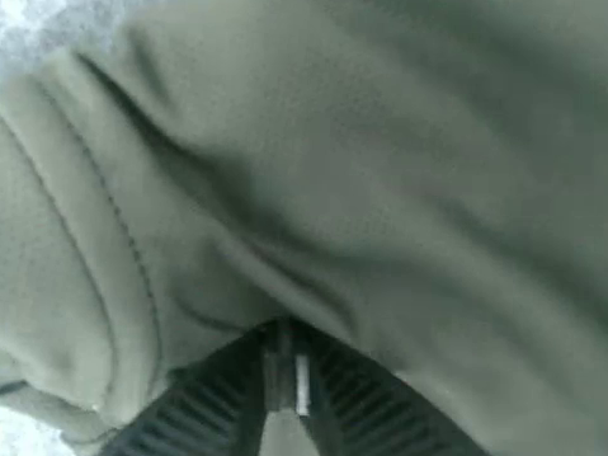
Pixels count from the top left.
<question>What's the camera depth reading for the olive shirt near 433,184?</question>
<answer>Roughly 137 mm</answer>
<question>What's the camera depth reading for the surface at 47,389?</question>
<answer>Roughly 147 mm</answer>
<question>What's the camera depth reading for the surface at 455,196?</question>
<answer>Roughly 137 mm</answer>
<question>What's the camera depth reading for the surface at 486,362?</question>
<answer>Roughly 146 mm</answer>
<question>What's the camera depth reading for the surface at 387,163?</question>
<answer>Roughly 135 mm</answer>
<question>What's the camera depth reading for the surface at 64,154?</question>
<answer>Roughly 131 mm</answer>
